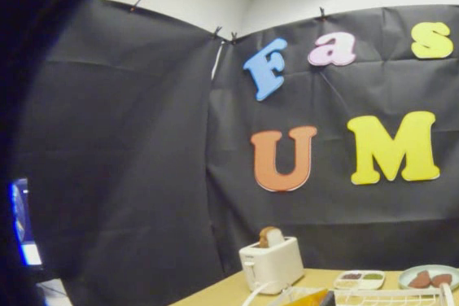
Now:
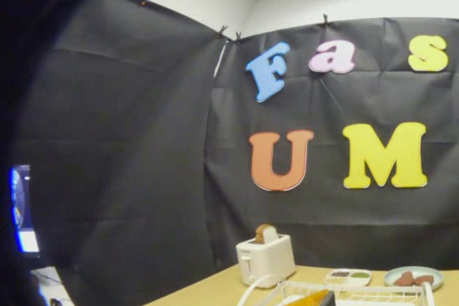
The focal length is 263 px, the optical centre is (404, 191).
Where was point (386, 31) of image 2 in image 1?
[386, 20]
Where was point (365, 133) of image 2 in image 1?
[370, 125]
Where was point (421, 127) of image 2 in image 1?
[430, 116]
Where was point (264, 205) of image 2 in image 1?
[270, 207]
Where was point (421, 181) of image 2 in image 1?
[434, 172]
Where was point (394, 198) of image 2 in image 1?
[406, 193]
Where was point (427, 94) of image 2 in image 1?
[434, 82]
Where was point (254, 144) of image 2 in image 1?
[256, 144]
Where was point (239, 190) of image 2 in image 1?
[243, 193]
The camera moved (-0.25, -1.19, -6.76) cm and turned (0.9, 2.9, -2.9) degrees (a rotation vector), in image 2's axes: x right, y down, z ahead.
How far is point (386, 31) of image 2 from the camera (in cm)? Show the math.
In image 1: (386, 20)
Lens distortion: too large to triangulate
Depth: about 108.1 cm
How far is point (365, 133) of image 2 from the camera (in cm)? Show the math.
In image 1: (370, 125)
Lens distortion: too large to triangulate
Depth: about 108.6 cm
